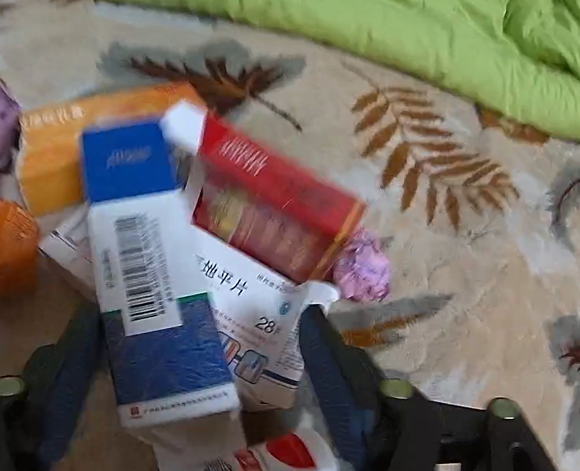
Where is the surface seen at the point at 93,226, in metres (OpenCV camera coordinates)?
(-0.064, -0.003, 0.118)

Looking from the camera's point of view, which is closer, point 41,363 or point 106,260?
point 41,363

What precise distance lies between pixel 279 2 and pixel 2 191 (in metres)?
0.269

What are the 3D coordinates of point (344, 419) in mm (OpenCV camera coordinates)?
(14, 42, 84)

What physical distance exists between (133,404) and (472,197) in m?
0.234

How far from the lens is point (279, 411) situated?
151 mm

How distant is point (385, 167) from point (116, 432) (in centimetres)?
21.5

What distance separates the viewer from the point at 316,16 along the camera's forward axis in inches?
12.00

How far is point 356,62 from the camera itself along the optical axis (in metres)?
0.321

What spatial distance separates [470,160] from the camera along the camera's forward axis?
0.911 ft

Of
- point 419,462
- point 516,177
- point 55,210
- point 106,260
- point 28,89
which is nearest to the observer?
point 419,462

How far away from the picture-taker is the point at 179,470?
108mm

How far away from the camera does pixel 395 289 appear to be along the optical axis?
198 mm

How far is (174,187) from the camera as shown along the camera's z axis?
0.133 m

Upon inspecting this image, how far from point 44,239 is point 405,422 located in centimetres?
15.6

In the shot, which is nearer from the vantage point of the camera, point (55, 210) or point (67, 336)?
point (67, 336)

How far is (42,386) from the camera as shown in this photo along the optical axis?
2.70 inches

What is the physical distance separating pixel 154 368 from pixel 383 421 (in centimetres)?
6.4

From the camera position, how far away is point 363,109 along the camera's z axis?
282mm

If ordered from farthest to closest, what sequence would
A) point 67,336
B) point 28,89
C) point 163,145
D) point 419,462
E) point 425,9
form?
point 425,9, point 28,89, point 163,145, point 67,336, point 419,462

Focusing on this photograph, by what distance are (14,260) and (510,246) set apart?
0.266 meters

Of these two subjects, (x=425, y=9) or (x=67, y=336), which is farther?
(x=425, y=9)

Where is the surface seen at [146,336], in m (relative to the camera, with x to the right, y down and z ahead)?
(-0.041, 0.030, 0.107)
